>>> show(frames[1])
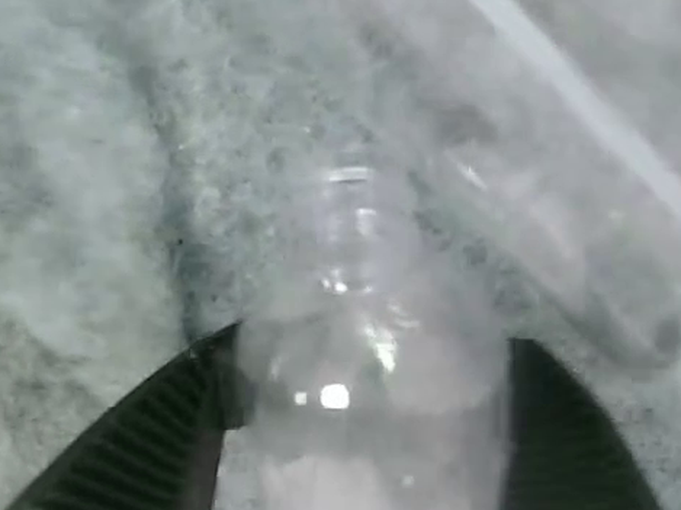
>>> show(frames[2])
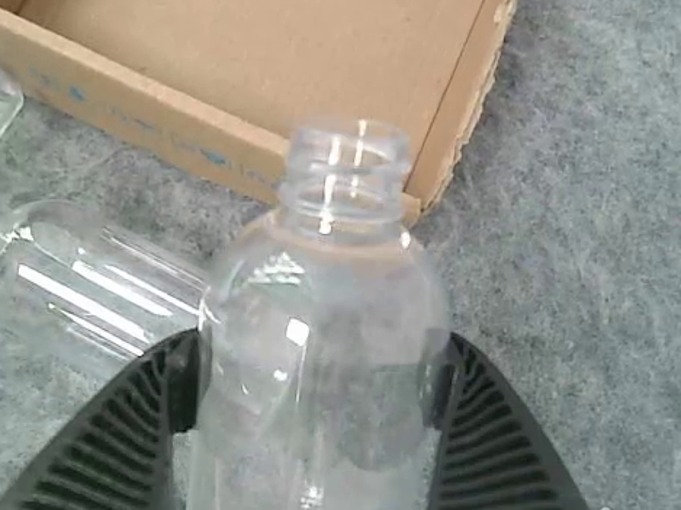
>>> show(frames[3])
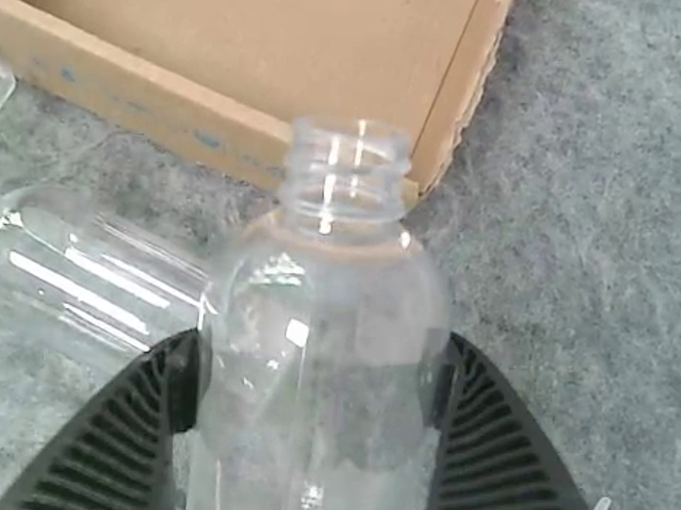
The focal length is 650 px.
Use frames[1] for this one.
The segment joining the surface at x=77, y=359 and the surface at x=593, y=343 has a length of 10 centimeters.
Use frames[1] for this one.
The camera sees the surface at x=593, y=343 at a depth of 13 centimeters.
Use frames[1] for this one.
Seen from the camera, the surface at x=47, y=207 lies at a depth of 11 centimeters.
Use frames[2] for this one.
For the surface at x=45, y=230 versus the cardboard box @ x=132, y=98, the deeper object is the surface at x=45, y=230.
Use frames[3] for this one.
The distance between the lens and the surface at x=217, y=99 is 19 centimeters.
